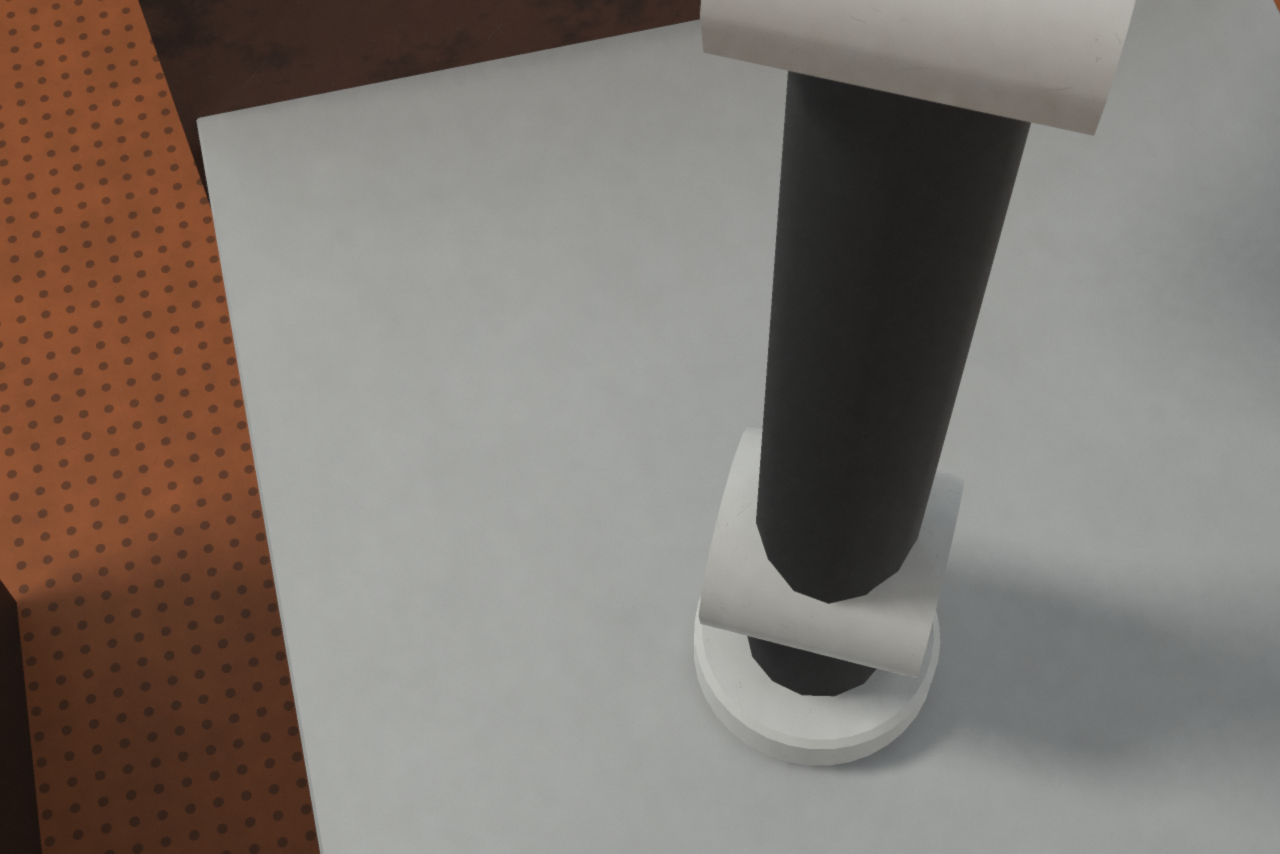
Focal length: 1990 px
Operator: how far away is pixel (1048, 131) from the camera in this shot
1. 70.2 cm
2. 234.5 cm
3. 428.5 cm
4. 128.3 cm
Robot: 4.
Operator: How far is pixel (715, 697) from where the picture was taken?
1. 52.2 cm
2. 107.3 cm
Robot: 2.
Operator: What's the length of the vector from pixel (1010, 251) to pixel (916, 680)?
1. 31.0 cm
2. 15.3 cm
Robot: 1.
